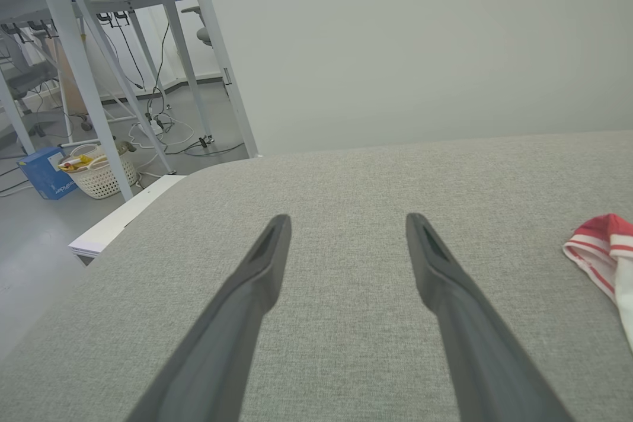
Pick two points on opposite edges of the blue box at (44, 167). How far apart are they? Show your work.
True size ≈ 22.8 cm
Edge pixels: (36, 151), (61, 197)
Apparent size = √((61 - 36)² + (197 - 151)²) = 52 px
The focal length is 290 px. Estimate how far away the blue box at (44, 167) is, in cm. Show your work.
Depth = focal length · true size / apparent size = 290 · 22.8 / 52 = 127.2 cm
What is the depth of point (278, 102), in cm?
66.3
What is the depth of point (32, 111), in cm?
230.2
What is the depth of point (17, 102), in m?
2.085
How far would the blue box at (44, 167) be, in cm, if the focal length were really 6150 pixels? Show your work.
Depth = focal length · true size / apparent size = 6150 · 22.8 / 52 = 2696.5 cm
